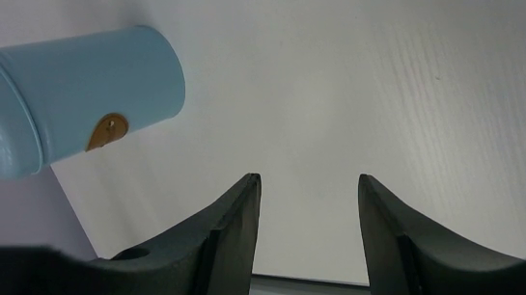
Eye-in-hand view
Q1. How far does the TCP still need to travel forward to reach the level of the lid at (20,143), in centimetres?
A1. 9.4 centimetres from the fingertips.

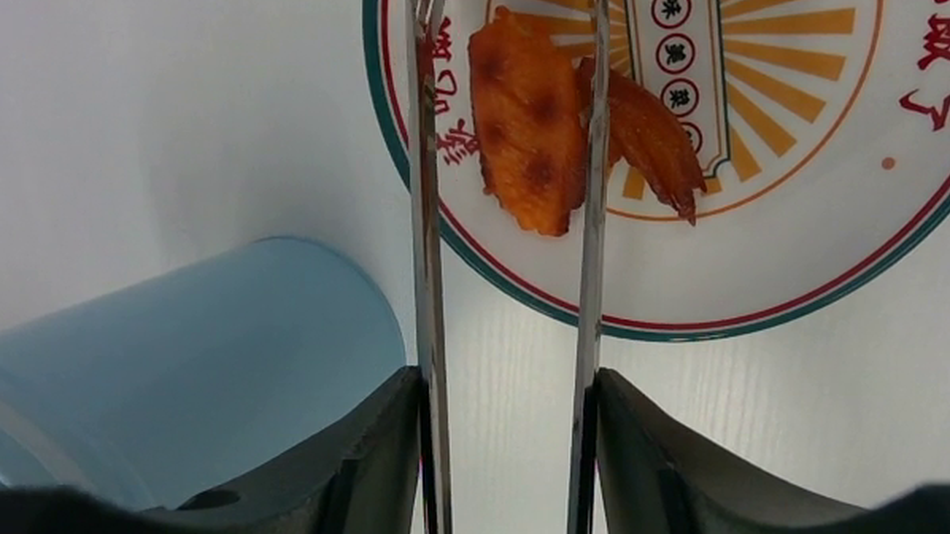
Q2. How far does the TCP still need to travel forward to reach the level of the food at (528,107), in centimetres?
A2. 10.2 centimetres from the fingertips.

